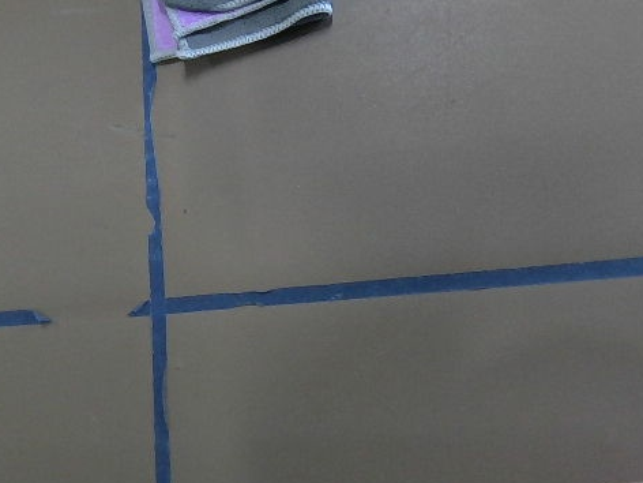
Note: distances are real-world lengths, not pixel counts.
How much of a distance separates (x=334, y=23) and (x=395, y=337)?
0.19 meters

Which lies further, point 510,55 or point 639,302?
point 510,55

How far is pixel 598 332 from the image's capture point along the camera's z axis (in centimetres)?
34.4

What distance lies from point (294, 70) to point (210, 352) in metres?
0.18

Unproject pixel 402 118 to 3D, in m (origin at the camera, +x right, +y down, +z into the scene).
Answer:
(0.048, -0.073, 0.373)

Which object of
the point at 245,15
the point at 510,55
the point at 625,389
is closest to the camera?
the point at 625,389

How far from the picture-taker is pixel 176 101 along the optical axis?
1.308ft

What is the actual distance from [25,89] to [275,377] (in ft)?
0.85

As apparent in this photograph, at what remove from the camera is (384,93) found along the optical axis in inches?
14.79

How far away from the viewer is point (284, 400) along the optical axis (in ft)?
1.21

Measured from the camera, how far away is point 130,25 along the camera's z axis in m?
0.41

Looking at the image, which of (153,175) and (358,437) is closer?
(358,437)

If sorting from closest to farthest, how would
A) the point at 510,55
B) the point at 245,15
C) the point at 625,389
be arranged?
the point at 625,389, the point at 510,55, the point at 245,15

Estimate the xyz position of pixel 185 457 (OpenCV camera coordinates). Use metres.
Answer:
(-0.081, 0.128, 0.376)

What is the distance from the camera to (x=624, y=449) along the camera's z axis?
33.7cm

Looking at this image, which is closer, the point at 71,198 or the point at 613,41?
the point at 613,41

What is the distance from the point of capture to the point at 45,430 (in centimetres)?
39.4

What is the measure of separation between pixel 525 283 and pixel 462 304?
1.41 inches

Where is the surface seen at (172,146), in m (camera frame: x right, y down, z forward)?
(-0.095, -0.061, 0.396)

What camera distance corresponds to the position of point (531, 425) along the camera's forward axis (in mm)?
346

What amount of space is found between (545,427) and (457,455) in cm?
4.9

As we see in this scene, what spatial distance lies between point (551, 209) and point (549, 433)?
120 mm

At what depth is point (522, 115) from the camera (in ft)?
1.19
